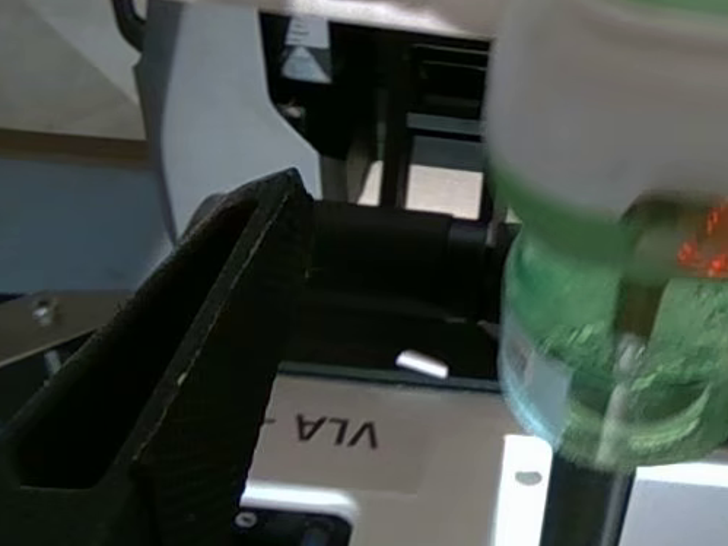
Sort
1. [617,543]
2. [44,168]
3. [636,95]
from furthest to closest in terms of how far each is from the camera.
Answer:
[44,168] → [617,543] → [636,95]

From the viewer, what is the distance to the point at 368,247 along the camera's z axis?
0.447m

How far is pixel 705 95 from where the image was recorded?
3.56 inches

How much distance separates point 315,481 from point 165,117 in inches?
23.09

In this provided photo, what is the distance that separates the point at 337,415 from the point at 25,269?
87.3 cm

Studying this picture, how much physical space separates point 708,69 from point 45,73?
124.5cm

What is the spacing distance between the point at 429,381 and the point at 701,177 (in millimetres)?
291

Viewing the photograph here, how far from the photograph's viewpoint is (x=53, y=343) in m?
0.406

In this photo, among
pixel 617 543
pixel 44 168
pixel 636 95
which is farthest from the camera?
pixel 44 168

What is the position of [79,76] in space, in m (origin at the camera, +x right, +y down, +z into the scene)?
(-0.333, -0.238, 1.238)

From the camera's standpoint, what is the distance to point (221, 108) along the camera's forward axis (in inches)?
33.16

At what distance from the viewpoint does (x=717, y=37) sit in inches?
3.58

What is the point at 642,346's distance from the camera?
0.122 meters

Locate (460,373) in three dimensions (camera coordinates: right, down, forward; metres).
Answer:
(0.039, 0.040, 0.379)

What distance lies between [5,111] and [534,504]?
1092 mm

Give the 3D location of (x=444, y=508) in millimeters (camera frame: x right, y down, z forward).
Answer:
(29, 85, 340)

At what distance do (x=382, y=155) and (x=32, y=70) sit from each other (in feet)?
1.937

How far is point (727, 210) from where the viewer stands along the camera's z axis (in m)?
0.094

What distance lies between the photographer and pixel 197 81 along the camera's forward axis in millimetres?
816

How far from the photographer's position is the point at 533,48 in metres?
0.099

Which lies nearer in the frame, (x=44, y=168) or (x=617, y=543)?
(x=617, y=543)

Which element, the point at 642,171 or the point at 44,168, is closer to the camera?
the point at 642,171
